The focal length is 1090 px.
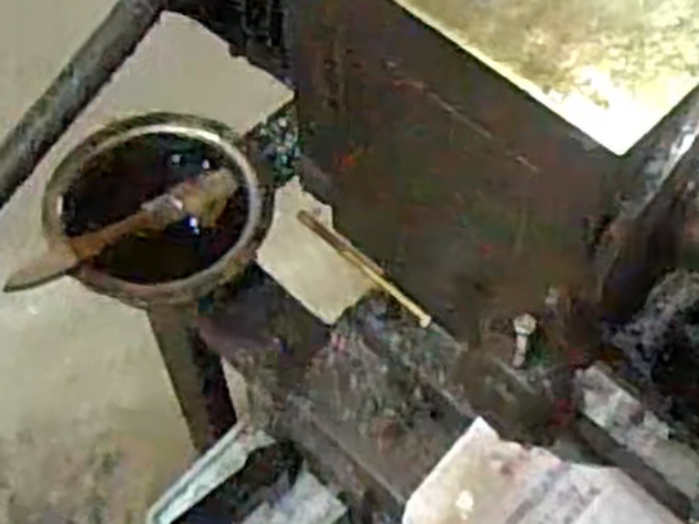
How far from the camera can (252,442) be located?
0.68 m

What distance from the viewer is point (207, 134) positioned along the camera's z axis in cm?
68.2

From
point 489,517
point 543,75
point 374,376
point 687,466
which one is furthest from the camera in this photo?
point 374,376

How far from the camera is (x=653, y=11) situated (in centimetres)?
40.0

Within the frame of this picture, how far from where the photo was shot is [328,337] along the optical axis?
0.67 m

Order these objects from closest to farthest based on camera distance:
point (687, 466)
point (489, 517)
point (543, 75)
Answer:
point (543, 75) < point (687, 466) < point (489, 517)

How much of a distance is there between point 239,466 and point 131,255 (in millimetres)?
147

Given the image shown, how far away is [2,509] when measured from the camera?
1413 mm

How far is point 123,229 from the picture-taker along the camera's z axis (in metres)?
0.66

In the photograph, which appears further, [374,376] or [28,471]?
[28,471]

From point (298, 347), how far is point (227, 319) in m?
0.05

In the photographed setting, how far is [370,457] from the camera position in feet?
2.15

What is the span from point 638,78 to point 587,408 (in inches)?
7.45

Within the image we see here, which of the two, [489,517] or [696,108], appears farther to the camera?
[489,517]

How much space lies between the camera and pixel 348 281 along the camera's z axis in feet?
2.21

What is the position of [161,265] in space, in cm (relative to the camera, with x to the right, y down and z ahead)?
(-11.4, 0.2, 66.4)

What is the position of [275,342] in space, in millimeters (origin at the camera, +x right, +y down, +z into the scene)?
(-46, 50, 673)

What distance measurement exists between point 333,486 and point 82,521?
74.0 cm

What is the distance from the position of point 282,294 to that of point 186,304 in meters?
0.06

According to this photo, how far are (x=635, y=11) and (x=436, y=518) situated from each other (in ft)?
1.07

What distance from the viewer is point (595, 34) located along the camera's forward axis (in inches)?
15.57

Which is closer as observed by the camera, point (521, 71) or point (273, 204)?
point (521, 71)

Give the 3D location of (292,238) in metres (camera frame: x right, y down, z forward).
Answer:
(-0.035, -0.015, 0.670)
